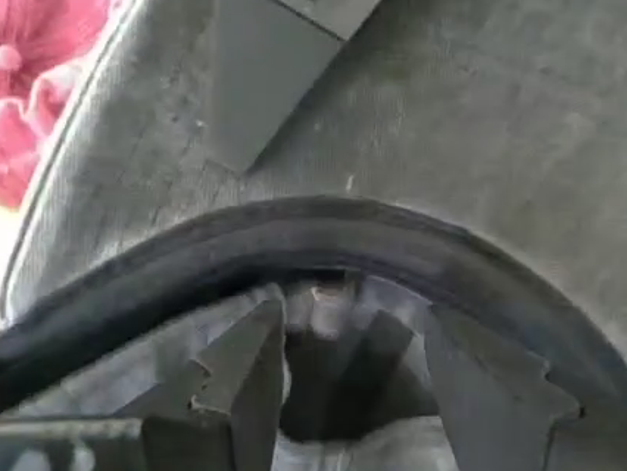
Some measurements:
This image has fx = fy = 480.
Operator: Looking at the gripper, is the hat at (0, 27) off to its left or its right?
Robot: left
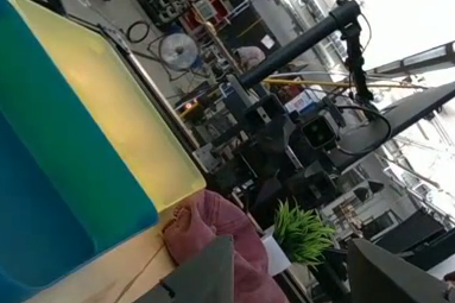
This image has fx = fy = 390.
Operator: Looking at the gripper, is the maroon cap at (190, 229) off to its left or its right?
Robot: left
